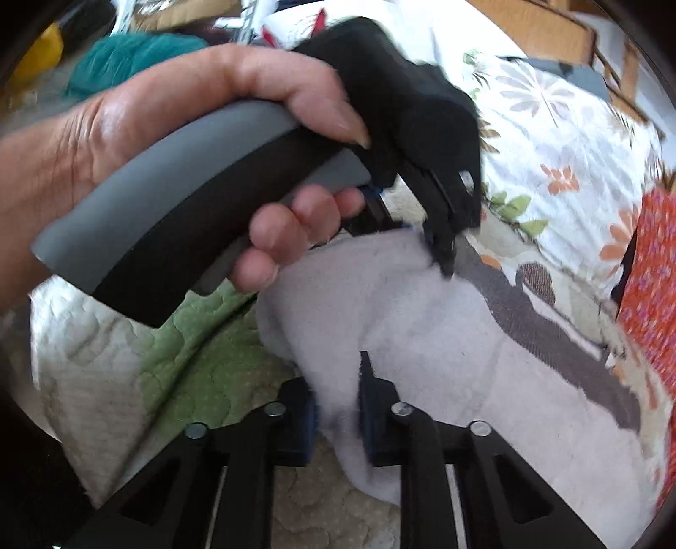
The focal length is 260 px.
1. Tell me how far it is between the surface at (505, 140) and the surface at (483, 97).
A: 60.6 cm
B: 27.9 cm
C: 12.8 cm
C
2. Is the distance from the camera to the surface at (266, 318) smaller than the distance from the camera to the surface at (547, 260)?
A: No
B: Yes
B
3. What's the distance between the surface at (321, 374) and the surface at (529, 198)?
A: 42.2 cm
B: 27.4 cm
A
